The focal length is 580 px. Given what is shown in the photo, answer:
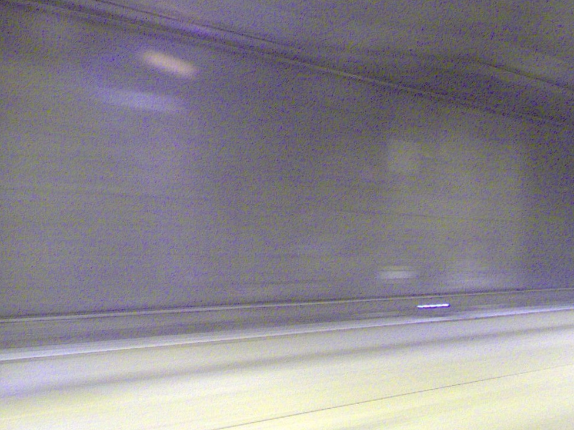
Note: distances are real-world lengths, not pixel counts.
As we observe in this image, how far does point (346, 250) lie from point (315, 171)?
183 centimetres

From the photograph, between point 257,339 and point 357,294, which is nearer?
point 257,339

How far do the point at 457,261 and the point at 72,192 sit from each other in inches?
404

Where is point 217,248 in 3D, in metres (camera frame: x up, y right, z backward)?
(-0.60, -1.29, -10.57)

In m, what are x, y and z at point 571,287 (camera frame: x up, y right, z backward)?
(-2.01, 7.92, -17.97)

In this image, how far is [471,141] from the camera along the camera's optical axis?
1570 cm

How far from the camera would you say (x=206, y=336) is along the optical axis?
8.31 metres

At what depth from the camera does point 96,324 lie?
8109 millimetres

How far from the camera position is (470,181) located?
51.2 ft

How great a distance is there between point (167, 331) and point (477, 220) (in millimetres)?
10016

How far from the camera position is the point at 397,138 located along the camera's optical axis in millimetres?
13816

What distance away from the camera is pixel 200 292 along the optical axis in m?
10.3

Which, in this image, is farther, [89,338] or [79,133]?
[79,133]

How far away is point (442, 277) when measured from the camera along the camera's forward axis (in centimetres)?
1501

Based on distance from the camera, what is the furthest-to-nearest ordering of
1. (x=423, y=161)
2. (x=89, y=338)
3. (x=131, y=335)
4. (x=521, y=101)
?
1. (x=521, y=101)
2. (x=423, y=161)
3. (x=131, y=335)
4. (x=89, y=338)

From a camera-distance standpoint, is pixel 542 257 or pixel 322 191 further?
pixel 542 257

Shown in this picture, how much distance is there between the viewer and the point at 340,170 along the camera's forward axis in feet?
41.5

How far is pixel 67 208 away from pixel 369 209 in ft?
22.5

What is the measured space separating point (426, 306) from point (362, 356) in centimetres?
566

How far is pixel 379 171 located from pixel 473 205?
3648 mm

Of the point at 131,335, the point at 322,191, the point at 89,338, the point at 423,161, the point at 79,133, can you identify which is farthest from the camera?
the point at 423,161

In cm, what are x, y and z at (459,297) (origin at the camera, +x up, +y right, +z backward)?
(-186, 390, -1421)

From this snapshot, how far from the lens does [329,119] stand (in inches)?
487
